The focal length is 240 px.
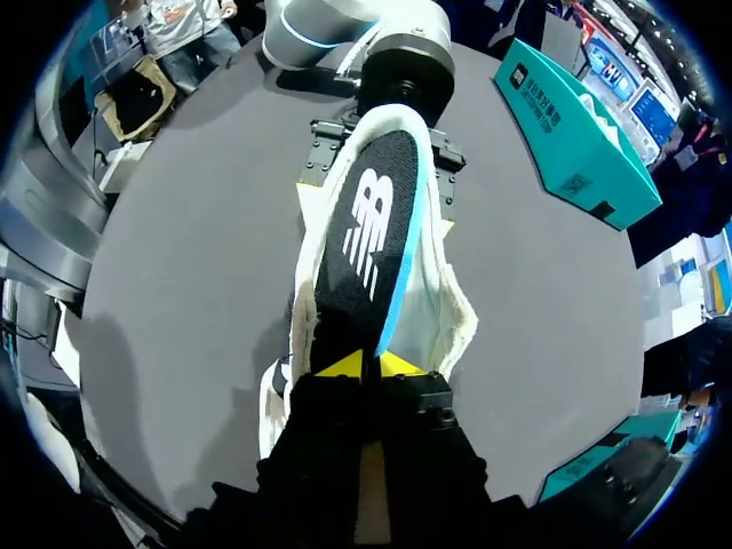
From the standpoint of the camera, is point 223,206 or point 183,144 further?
point 183,144

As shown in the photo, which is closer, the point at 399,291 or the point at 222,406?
the point at 399,291

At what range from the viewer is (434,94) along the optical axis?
0.449 feet

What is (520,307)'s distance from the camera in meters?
0.217

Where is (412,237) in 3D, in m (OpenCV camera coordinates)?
(0.016, -0.010, 0.096)

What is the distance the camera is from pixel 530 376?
0.192 metres

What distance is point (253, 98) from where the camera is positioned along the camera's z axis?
27.0cm

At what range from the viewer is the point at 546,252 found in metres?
0.247

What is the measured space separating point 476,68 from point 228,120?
589mm

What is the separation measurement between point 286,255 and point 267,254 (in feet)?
0.059

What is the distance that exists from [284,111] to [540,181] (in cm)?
38.7

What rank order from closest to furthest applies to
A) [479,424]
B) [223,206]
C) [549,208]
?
[479,424], [223,206], [549,208]

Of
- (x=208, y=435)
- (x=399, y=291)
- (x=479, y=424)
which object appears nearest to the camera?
(x=399, y=291)

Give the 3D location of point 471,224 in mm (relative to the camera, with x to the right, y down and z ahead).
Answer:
(107, -41, 240)

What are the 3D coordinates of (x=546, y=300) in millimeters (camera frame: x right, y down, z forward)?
(202, 43, 225)

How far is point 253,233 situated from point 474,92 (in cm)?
46.9

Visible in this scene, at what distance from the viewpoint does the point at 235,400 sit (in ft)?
0.498

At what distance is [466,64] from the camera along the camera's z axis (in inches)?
16.74

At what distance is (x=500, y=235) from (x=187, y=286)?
1.066ft

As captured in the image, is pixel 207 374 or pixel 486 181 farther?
pixel 486 181

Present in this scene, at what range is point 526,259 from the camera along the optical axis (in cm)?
23.8

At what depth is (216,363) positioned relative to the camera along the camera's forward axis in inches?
6.29

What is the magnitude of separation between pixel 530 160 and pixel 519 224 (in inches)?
6.02
